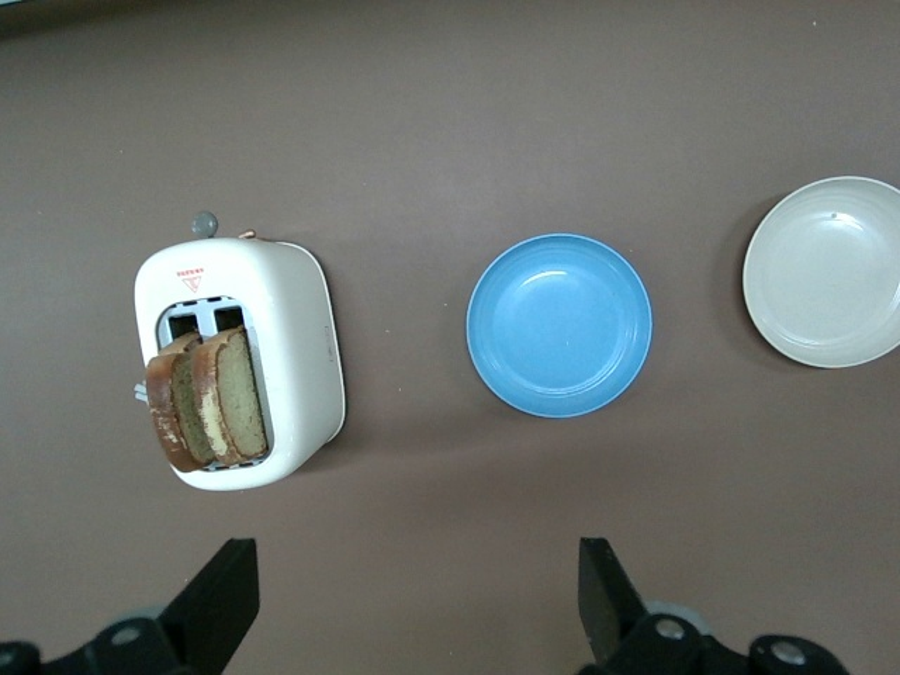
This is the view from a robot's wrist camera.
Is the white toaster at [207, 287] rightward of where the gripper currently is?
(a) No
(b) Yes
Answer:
a
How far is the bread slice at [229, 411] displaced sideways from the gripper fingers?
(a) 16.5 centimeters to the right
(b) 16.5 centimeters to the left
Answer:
b
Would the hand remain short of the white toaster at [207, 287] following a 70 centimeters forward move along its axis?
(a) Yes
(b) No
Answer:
b
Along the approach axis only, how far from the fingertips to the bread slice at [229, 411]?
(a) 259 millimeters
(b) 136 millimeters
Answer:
a
